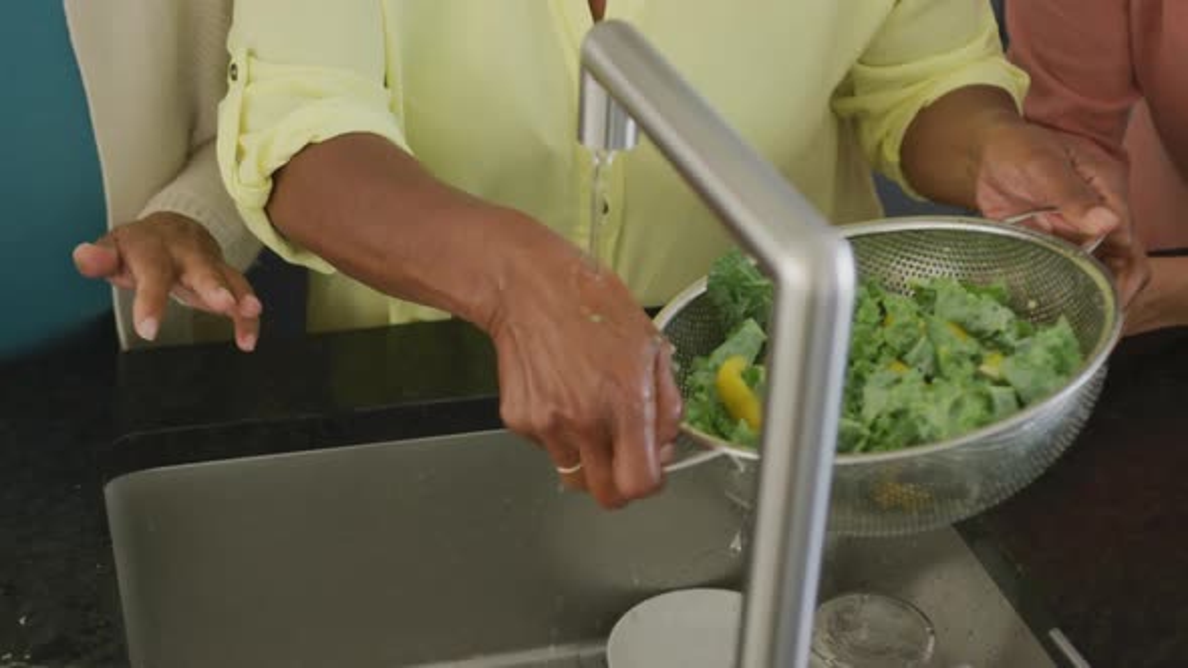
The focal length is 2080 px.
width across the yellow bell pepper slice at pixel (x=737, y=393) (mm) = 18
